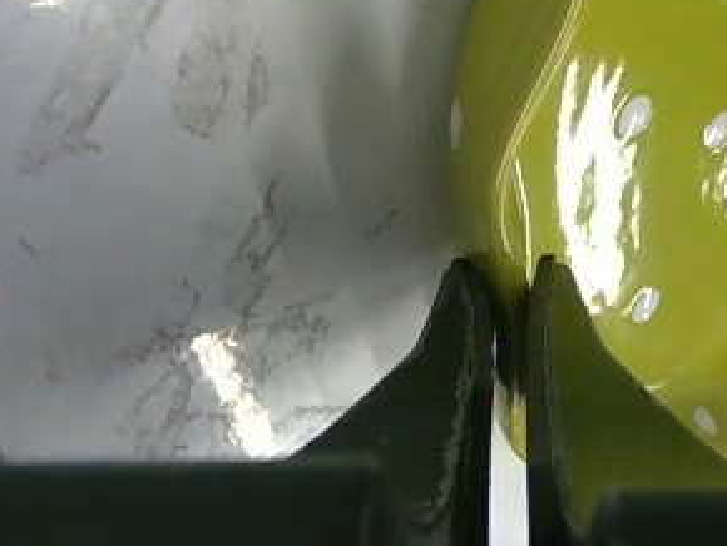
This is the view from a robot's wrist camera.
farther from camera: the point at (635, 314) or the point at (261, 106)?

point at (635, 314)

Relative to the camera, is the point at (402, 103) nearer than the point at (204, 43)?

No.

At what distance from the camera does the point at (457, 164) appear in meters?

0.138

